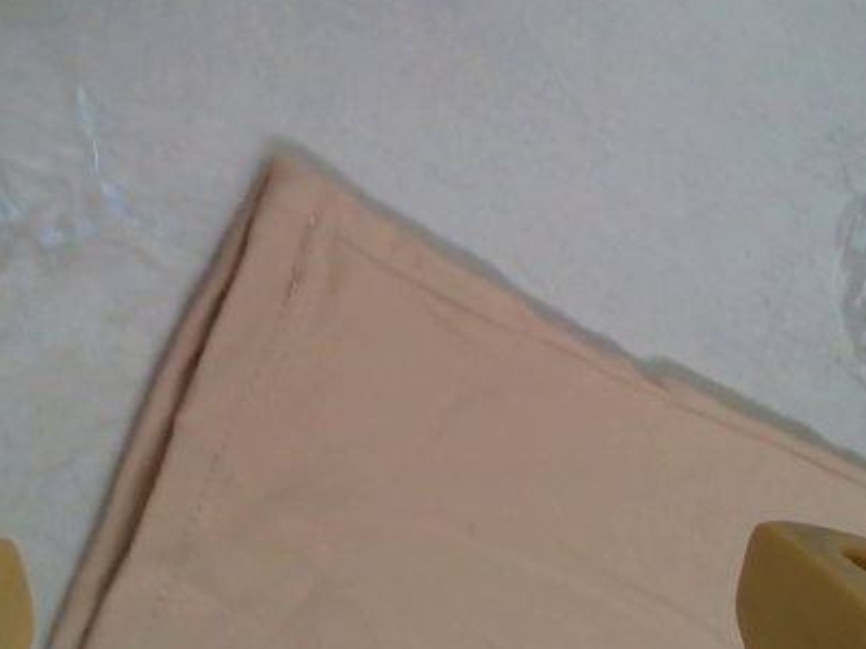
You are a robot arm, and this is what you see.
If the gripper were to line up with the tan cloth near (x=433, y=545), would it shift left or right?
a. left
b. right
b.

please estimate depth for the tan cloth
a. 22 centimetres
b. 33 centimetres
a.

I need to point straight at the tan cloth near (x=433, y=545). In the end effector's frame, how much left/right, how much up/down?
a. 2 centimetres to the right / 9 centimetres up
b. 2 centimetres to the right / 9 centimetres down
b.

